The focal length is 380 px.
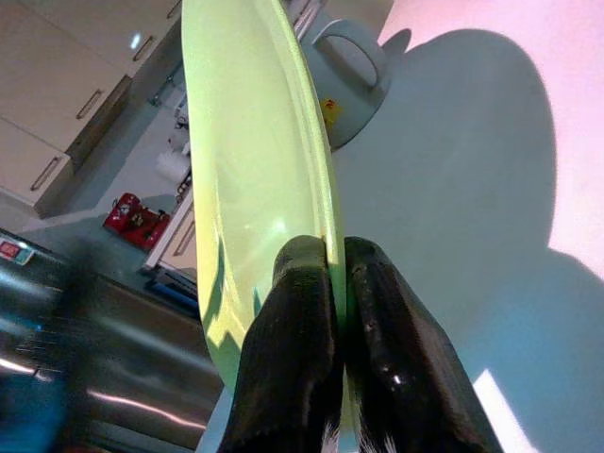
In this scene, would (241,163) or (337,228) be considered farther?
(241,163)

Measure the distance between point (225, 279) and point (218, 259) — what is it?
0.048 feet

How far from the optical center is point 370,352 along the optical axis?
0.203 ft

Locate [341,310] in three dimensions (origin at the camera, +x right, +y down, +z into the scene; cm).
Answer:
(0.8, 1.7, 7.4)

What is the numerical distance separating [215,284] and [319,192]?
0.162 m

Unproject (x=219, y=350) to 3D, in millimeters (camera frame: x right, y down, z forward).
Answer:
(-44, 69, 207)

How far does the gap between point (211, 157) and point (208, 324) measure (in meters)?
0.099

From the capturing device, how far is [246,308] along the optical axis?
19.4cm

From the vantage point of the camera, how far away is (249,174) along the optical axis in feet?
0.629

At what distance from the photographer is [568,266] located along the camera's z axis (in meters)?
0.119

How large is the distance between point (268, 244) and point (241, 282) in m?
0.036

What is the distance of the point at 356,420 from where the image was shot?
0.073 meters

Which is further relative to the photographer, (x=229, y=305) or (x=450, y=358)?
(x=229, y=305)

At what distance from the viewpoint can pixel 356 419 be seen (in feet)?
0.238

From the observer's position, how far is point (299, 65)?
0.079 metres

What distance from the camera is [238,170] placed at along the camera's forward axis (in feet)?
0.662
